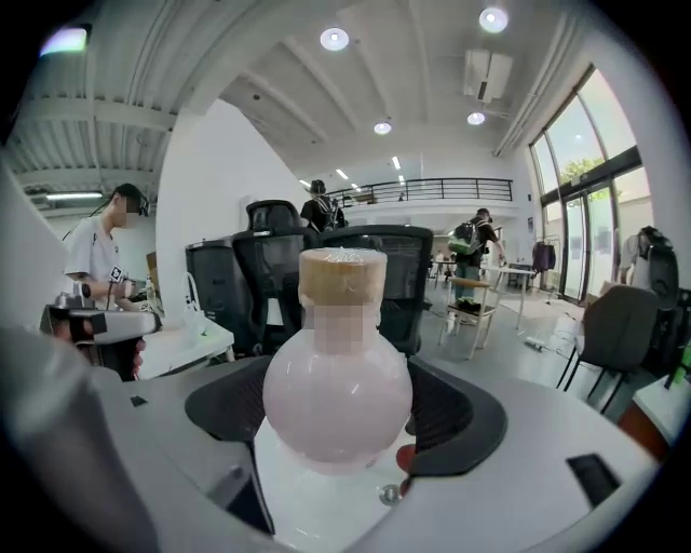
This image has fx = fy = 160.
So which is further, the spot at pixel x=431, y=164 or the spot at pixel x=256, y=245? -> spot at pixel x=431, y=164
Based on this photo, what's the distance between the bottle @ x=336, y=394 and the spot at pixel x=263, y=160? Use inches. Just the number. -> 131.5
